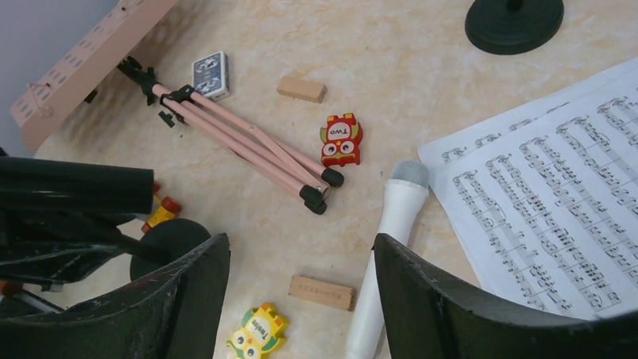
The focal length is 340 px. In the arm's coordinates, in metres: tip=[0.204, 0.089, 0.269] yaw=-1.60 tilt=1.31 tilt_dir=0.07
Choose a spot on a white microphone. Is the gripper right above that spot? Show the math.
White microphone: pixel (408, 192)
Going straight down, the gripper lands at: (388, 303)
Error right in the picture ≈ 0.037 m
Error up in the picture ≈ 0.107 m
Picture right, in the arm's axes = (cos(yaw), sin(yaw)) = (cos(-1.60), sin(-1.60)) = (-0.029, -1.000)
Picture up, in the arm's axes = (-sin(yaw), cos(yaw)) = (1.000, -0.029)
Move = error right · picture right + error up · picture up = 0.037 · (-0.029, -1.000) + 0.107 · (1.000, -0.029) = (0.106, -0.040) m
Goal = tip + move = (0.204, 0.089) + (0.106, -0.040) = (0.310, 0.049) m
Length of the move = √(0.106² + (-0.040)²) = 0.113 m
Lined up (within 0.02 m)? 0.113 ≥ 0.02, so no
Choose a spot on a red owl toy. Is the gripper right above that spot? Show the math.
Red owl toy: pixel (342, 132)
Going straight down, the gripper lands at: (388, 303)
Error right in the picture ≈ -0.037 m
Error up in the picture ≈ 0.212 m
Picture right, in the arm's axes = (cos(yaw), sin(yaw)) = (cos(-1.60), sin(-1.60)) = (-0.029, -1.000)
Picture up, in the arm's axes = (-sin(yaw), cos(yaw)) = (1.000, -0.029)
Move = error right · picture right + error up · picture up = -0.037 · (-0.029, -1.000) + 0.212 · (1.000, -0.029) = (0.213, 0.031) m
Goal = tip + move = (0.204, 0.089) + (0.213, 0.031) = (0.417, 0.120) m
Length of the move = √(0.213² + 0.031²) = 0.215 m
Lined up (within 0.02 m)? 0.215 ≥ 0.02, so no
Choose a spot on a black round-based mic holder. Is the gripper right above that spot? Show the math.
Black round-based mic holder: pixel (510, 25)
Going straight down, the gripper lands at: (388, 303)
Error right in the picture ≈ 0.185 m
Error up in the picture ≈ 0.322 m
Picture right, in the arm's axes = (cos(yaw), sin(yaw)) = (cos(-1.60), sin(-1.60)) = (-0.029, -1.000)
Picture up, in the arm's axes = (-sin(yaw), cos(yaw)) = (1.000, -0.029)
Move = error right · picture right + error up · picture up = 0.185 · (-0.029, -1.000) + 0.322 · (1.000, -0.029) = (0.317, -0.194) m
Goal = tip + move = (0.204, 0.089) + (0.317, -0.194) = (0.521, -0.105) m
Length of the move = √(0.317² + (-0.194)²) = 0.372 m
Lined up (within 0.02 m)? 0.372 ≥ 0.02, so no
